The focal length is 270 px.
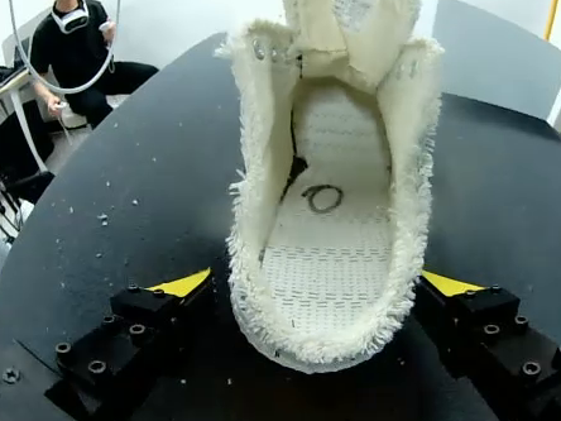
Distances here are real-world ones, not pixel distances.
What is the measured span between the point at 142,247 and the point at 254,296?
88mm

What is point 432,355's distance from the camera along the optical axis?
9.5 centimetres

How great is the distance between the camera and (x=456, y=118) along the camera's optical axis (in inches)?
9.81

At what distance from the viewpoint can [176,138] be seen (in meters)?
0.214

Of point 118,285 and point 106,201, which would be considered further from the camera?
point 106,201

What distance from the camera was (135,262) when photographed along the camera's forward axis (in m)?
0.134

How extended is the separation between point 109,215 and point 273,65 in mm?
143

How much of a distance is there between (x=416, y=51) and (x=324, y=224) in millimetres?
101

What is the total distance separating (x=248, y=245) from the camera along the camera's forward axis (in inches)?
3.92

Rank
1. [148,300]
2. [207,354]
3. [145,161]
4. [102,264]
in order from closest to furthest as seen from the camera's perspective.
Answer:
[148,300]
[207,354]
[102,264]
[145,161]

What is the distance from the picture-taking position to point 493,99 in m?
0.286

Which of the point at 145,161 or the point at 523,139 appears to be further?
the point at 523,139

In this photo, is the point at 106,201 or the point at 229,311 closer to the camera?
the point at 229,311

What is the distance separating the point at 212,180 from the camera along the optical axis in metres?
0.177

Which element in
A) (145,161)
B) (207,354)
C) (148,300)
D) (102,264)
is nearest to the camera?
(148,300)

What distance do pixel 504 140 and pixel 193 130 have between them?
33.5 cm

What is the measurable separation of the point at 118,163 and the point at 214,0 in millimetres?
1506

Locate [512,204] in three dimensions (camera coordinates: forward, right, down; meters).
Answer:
(0.155, 0.184, 0.000)

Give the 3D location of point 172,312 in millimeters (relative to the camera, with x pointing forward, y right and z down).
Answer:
(79, -36, 34)

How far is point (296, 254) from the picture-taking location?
127 mm

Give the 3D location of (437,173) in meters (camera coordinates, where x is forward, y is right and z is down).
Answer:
(0.181, 0.122, -0.027)

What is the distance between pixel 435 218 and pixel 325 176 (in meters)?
0.077

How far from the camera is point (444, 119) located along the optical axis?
0.246 metres
